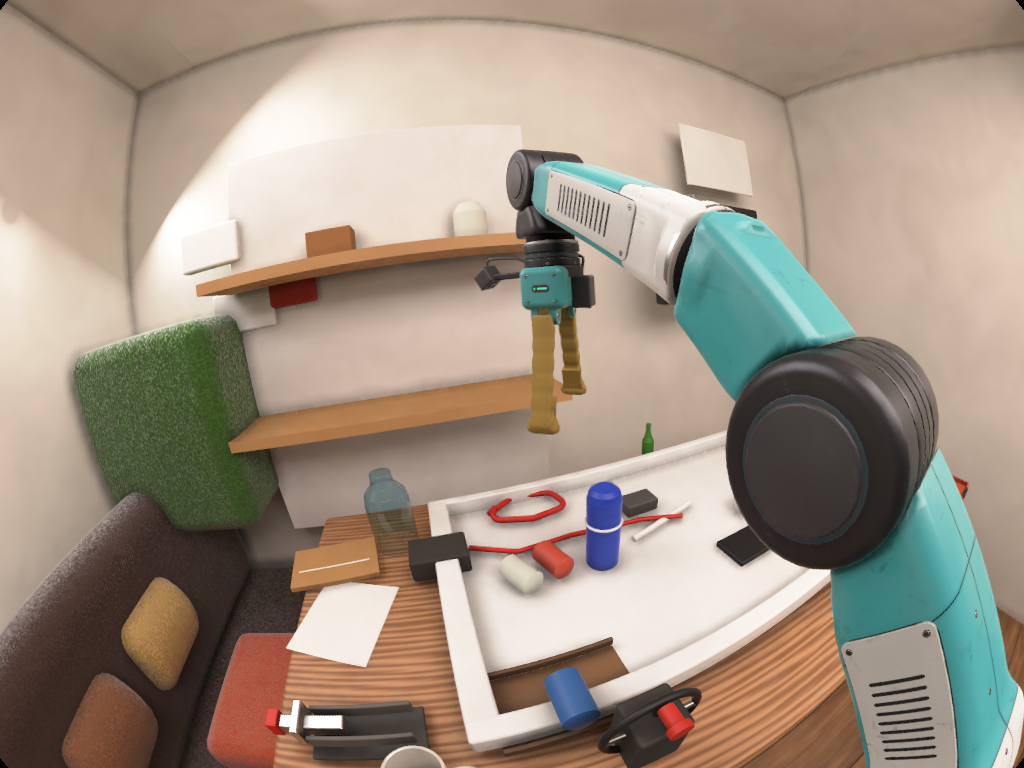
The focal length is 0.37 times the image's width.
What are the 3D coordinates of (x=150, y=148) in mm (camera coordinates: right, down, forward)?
(-1412, -920, 797)

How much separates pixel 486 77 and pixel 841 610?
1.607 meters

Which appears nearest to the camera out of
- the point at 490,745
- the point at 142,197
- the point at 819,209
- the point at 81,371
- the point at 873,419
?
the point at 873,419

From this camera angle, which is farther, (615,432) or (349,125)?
(615,432)

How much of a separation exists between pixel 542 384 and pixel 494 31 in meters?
1.531

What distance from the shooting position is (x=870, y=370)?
0.103 metres

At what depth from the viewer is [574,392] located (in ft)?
1.702

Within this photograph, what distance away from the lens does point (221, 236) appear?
0.852 meters

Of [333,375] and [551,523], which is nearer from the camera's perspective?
[551,523]

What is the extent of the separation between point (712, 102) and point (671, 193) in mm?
1866

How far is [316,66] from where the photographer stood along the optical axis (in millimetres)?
924

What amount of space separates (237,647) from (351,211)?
1.324 meters

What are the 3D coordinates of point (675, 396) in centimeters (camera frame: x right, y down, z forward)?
(73.5, 5.6, 161.1)

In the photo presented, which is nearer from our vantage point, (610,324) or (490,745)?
(490,745)

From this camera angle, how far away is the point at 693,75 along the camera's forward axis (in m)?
1.271

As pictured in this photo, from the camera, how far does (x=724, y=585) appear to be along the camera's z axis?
59.3 centimetres

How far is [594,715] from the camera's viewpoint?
0.338 m

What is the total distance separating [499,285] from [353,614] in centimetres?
96.1

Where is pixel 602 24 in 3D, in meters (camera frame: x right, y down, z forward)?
(0.375, -1.490, 1.053)

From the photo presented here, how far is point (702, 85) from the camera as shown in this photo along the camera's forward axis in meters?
1.294

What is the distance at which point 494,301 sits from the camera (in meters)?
1.144

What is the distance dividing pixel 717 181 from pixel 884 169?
3.298 ft

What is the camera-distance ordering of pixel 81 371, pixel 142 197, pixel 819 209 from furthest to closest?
pixel 819 209
pixel 142 197
pixel 81 371
